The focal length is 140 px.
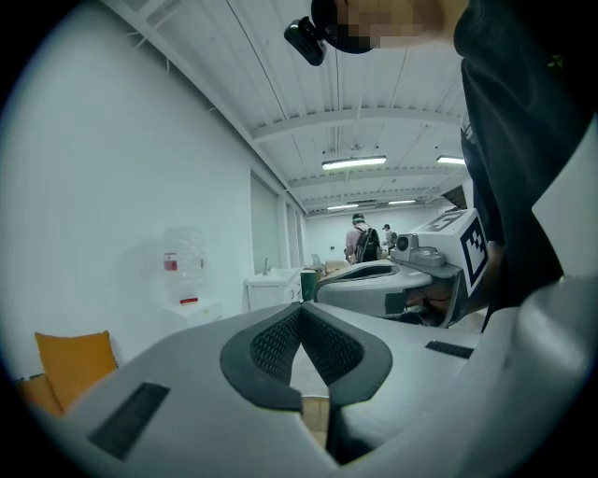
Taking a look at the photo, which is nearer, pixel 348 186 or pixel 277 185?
pixel 277 185

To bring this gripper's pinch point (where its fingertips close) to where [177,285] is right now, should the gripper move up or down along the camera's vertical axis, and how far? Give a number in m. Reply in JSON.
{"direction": "down", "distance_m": 0.231}

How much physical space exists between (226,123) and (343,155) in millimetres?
2287

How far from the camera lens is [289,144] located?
229.7 cm

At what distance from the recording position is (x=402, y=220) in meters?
5.127

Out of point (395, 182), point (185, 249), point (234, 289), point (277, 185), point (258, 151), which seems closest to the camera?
point (185, 249)

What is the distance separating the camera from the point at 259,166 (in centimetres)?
246.1

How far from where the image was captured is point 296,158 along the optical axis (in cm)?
274.5

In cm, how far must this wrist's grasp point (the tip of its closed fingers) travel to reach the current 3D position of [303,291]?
311.0

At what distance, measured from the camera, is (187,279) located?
71.9 centimetres

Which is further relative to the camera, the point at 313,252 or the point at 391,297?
the point at 313,252

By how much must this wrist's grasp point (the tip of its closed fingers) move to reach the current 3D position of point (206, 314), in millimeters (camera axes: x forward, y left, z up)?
(624, 610, -428)

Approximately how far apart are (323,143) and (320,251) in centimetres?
409.3

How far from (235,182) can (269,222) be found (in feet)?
4.866

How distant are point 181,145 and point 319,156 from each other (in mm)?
2513

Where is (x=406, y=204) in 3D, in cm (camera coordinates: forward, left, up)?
(507.4, -450.7, 143.9)

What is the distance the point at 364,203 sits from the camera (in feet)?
17.550

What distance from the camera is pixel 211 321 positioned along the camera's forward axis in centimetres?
76.0

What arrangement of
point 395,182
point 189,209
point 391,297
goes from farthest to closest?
point 395,182 > point 189,209 > point 391,297

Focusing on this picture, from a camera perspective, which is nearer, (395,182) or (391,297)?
(391,297)

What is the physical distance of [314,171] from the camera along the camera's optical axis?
3.370 m

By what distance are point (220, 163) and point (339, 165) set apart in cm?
207.0

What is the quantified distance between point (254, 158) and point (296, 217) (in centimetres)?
283.6

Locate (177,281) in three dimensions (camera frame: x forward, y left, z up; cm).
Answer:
(67.4, 75.1, -26.1)

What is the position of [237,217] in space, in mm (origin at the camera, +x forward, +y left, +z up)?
(1746, 826, 285)

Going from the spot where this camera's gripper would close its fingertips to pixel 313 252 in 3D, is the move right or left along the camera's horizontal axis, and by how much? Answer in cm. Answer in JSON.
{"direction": "right", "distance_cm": 51.2}

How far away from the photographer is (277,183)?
3.305 metres
